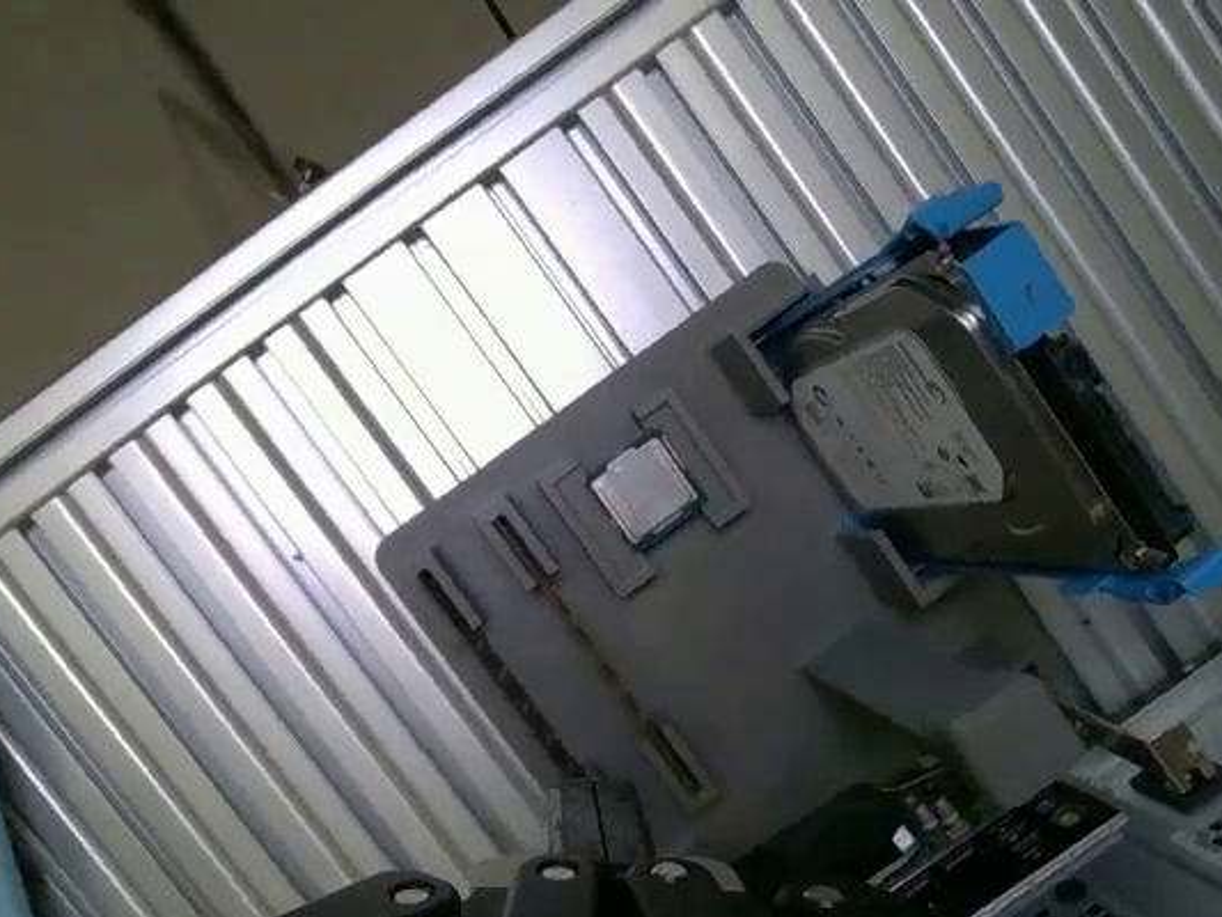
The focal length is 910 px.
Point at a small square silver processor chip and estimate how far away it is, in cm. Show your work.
Pixel: (645, 487)
Endpoints: (620, 454), (670, 525)
Size in pixels = sqrt((670 - 620)**2 + (525 - 454)**2) = 87 px
True size ~ 3.4 cm
Distance from the camera = focal length * true size / size in pixels = 910 * 3.4 / 87 = 35.6 cm
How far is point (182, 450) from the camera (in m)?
0.370
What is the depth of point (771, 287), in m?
0.366
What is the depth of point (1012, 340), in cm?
21.6
